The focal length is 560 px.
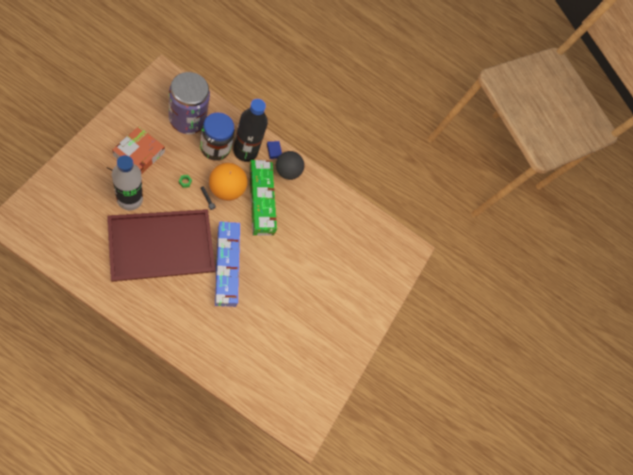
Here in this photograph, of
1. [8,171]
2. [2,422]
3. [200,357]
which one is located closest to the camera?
[200,357]

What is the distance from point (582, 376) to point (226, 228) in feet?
5.659

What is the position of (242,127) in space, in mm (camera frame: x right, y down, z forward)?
(-157, -232, 1166)

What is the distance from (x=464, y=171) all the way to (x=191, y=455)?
158.3cm

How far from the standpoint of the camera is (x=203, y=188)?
1222 millimetres

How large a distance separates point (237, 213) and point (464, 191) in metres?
1.421

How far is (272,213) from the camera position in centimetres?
121.4

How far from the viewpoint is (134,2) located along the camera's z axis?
2.304 meters

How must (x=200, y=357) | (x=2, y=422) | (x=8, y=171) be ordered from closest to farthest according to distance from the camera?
(x=200, y=357)
(x=2, y=422)
(x=8, y=171)

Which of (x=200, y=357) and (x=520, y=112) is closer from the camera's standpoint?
(x=200, y=357)

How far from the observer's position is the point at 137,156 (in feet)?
3.898

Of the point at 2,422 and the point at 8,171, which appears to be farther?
the point at 8,171

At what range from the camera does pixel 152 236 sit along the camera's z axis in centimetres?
116.4

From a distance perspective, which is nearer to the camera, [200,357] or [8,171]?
[200,357]

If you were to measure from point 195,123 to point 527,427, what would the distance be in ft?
5.477

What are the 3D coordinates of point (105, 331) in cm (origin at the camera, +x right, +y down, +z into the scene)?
(-70.0, 31.1, 182.8)

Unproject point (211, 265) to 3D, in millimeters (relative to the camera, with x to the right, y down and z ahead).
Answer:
(-222, 58, 1165)

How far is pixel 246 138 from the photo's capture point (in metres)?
1.188

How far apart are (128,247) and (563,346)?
5.970 ft

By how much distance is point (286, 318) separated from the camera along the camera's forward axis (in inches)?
46.47

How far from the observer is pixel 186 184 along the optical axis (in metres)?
1.213

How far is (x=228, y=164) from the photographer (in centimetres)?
119.3

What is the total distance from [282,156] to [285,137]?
1.041 metres
